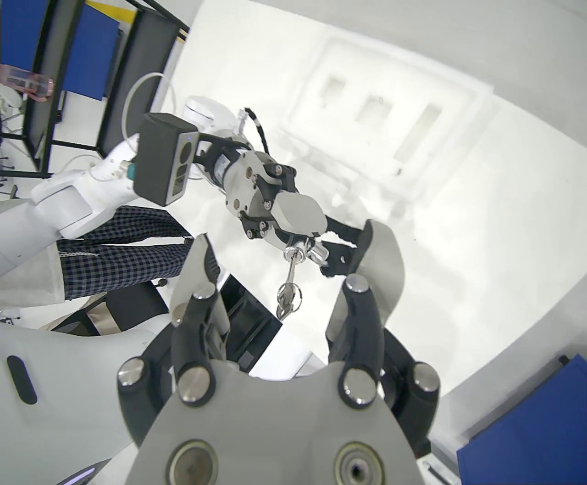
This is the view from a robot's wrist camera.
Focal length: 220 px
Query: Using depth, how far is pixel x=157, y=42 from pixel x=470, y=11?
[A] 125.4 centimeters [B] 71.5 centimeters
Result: [A]
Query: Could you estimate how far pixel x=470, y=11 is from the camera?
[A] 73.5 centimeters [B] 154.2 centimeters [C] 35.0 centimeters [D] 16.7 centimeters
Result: [A]
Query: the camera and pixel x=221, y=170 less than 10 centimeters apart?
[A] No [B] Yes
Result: [A]
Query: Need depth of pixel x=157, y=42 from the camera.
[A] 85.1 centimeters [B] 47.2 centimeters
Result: [A]
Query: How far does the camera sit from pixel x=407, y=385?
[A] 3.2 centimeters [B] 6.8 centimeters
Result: [B]
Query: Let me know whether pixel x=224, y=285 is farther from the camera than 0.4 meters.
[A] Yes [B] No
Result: [A]
